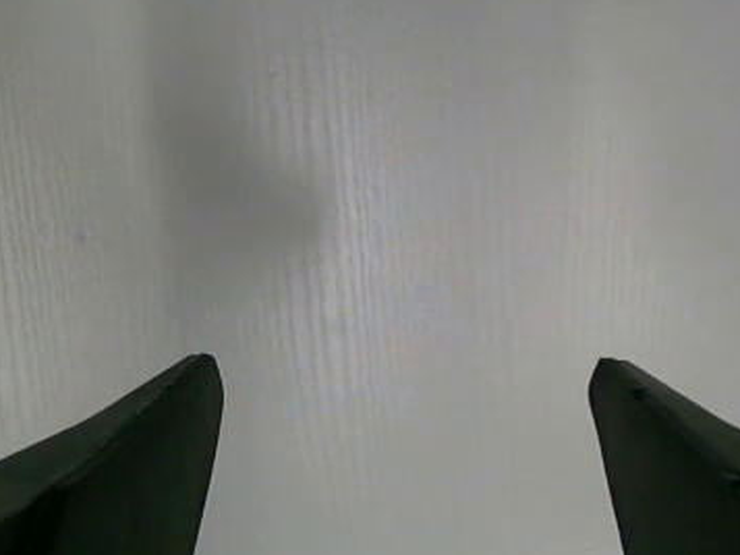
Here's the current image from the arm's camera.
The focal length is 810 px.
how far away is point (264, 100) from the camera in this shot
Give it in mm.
243 mm
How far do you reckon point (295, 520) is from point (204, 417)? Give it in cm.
14.7 cm
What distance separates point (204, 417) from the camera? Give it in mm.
141 mm
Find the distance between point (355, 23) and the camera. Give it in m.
0.244 m
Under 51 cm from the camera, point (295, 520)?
yes
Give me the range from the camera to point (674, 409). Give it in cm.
11.3 cm
